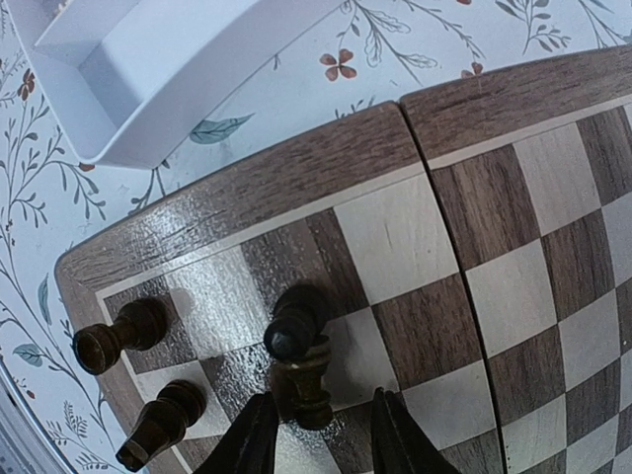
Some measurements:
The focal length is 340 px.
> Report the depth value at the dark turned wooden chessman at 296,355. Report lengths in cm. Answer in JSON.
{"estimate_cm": 7.6}
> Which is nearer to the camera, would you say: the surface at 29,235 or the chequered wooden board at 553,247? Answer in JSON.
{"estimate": "chequered wooden board at 553,247"}
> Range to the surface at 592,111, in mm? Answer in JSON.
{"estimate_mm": 85}
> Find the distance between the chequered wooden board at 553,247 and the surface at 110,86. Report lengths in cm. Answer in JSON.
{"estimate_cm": 18.7}
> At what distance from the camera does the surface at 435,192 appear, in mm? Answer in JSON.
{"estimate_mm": 92}
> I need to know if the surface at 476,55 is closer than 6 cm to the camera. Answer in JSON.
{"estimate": false}
